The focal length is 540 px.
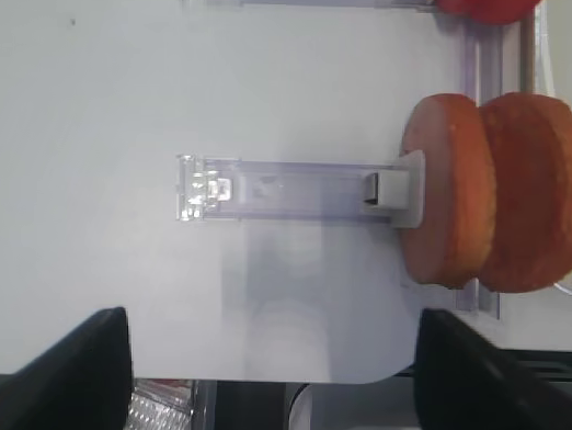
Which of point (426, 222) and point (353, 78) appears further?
point (353, 78)

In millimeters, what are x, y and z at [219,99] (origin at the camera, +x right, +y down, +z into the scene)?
(-39, -68, 315)

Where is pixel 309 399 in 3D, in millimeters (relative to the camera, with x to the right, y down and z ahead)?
(24, 189, 556)

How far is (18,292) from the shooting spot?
0.31 metres

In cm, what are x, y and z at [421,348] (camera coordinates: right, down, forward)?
(2.9, 2.8, 11.6)

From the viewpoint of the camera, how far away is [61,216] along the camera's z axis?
0.31 metres

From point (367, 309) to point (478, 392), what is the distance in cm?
23.5

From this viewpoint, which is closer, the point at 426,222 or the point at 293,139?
the point at 426,222

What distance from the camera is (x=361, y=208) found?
12.59 inches

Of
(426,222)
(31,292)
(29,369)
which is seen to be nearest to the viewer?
(29,369)

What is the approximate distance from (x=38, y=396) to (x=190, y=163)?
0.793ft

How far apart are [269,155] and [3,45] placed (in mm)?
166

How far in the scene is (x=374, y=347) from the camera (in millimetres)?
323

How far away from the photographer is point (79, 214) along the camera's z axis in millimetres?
311

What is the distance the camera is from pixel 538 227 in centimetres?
24.5

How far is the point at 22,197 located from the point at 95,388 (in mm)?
245

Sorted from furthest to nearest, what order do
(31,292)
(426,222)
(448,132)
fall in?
(31,292) > (426,222) > (448,132)

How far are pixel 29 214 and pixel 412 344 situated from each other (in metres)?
0.24

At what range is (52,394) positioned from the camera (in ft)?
0.27

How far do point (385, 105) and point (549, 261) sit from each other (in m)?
0.13

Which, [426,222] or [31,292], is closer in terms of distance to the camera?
[426,222]

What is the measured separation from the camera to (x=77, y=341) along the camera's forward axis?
0.10 m

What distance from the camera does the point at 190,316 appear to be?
1.036 feet
